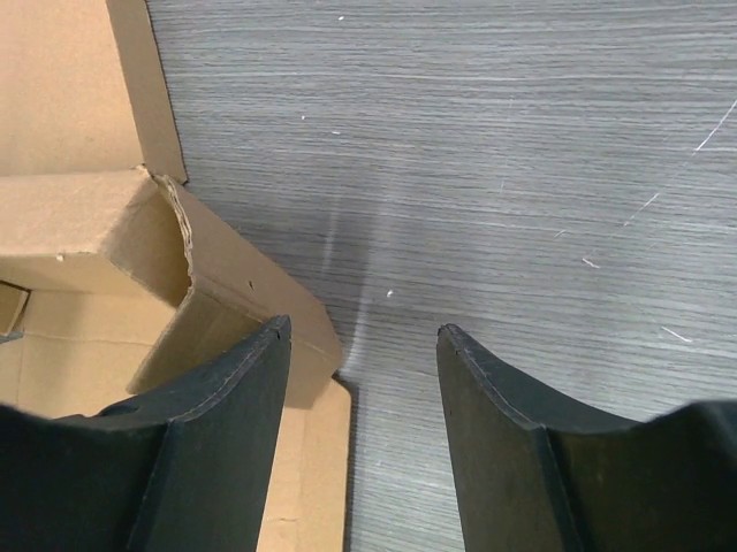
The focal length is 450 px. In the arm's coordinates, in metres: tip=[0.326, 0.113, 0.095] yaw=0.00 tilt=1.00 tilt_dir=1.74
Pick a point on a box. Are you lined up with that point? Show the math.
Box: pixel (100, 299)
Where the gripper would land if lowered straight down: (404, 327)
Error right in the picture ≈ -0.173 m
Error up in the picture ≈ 0.014 m
Picture right, in the arm's axes = (cos(yaw), sin(yaw)) = (cos(0.00), sin(0.00)) = (1.000, 0.000)
Picture up, in the arm's axes = (-sin(yaw), cos(yaw)) = (0.000, 1.000)
Move = error right * picture right + error up * picture up = -0.173 * (1.000, 0.000) + 0.014 * (0.000, 1.000) = (-0.173, 0.014) m
Target = tip + move = (0.326, 0.113) + (-0.173, 0.014) = (0.153, 0.127) m
Length of the move = sqrt((-0.173)^2 + 0.014^2) = 0.174 m
Lined up (within 0.02 m)? 0.174 >= 0.02, so no
